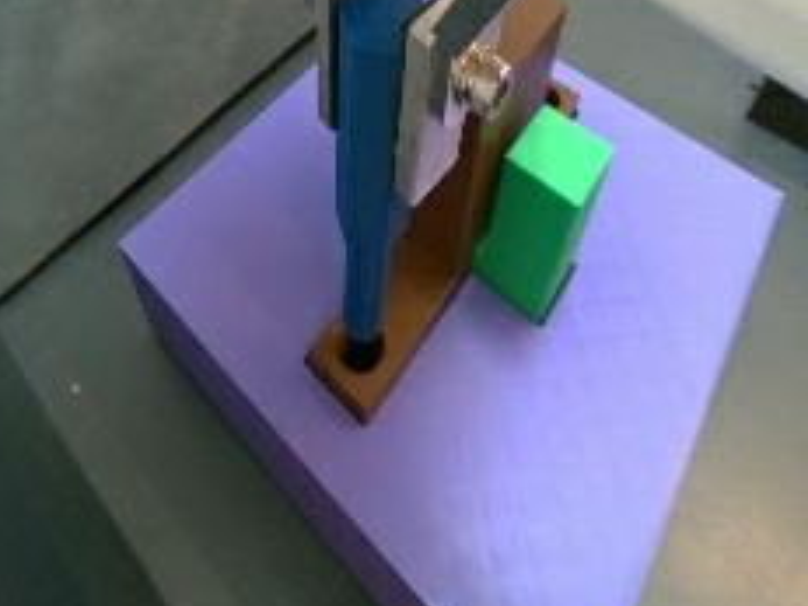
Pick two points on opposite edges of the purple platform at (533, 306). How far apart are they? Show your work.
Real span ≈ 24.0 cm
Opposite edges: (305, 513), (704, 151)
Span in pixels = √((704 - 305)² + (513 - 151)²) = 539 px
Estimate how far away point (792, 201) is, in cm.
33.6
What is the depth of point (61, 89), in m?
0.32
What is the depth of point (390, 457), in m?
0.20
